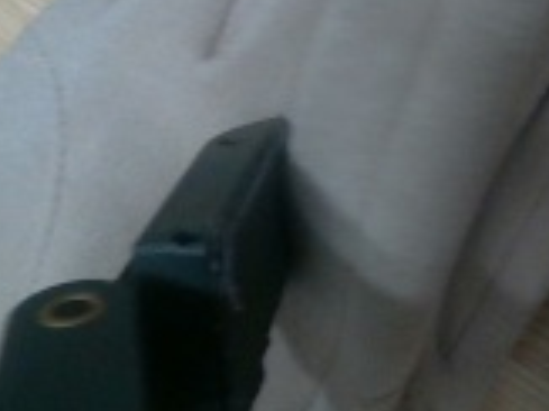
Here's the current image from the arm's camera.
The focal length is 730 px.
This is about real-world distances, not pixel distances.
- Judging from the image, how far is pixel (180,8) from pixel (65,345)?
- 8 cm
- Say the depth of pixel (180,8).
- 13 cm
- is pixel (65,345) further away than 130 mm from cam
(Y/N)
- N
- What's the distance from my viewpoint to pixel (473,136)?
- 9 cm
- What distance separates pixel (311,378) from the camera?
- 9 cm
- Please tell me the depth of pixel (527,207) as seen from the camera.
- 9 cm
